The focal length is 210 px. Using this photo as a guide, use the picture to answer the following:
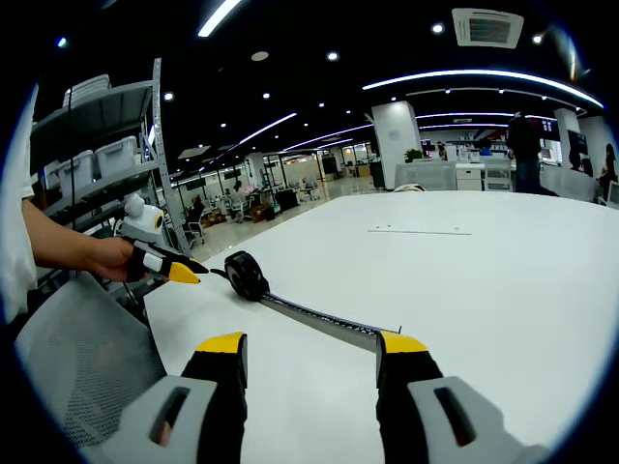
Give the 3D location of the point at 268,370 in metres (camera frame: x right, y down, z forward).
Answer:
(-0.052, 0.155, 0.201)

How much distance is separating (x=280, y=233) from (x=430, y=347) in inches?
25.38

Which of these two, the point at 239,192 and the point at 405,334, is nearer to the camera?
the point at 405,334

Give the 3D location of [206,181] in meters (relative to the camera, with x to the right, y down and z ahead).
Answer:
(-3.035, -1.664, 5.132)

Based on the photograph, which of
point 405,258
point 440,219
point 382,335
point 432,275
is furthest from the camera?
point 440,219

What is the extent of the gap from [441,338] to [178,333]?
412 mm

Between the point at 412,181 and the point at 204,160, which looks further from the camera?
the point at 204,160

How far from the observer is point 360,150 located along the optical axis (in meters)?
5.217

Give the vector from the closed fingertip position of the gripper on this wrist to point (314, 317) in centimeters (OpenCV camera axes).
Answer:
(-0.1, 4.9, 14.8)

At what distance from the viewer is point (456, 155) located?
3.834 m

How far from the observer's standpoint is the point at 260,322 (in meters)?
0.295

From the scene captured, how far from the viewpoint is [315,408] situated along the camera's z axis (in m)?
0.146

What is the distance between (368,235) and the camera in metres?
0.543

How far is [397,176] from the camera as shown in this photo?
1.258 meters

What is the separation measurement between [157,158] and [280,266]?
3.087 feet

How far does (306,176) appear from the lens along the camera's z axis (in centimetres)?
530.1

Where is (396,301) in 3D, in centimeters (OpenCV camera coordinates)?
(12.2, 9.1, 27.2)

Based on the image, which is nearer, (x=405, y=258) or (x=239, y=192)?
(x=405, y=258)

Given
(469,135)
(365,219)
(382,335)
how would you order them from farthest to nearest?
(469,135) → (365,219) → (382,335)

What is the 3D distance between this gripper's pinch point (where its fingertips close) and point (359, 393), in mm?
102

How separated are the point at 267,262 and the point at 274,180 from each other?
214.15 inches

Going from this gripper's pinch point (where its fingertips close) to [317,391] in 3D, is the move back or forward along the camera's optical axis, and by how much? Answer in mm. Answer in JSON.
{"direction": "forward", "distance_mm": 40}

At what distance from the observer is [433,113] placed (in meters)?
4.565

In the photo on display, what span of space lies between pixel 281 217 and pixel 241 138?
9.466 feet

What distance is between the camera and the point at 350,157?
5.219 m

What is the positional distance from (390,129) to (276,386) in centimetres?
584.0

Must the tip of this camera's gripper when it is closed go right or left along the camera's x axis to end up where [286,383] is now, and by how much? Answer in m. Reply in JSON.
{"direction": "left", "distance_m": 0.032}
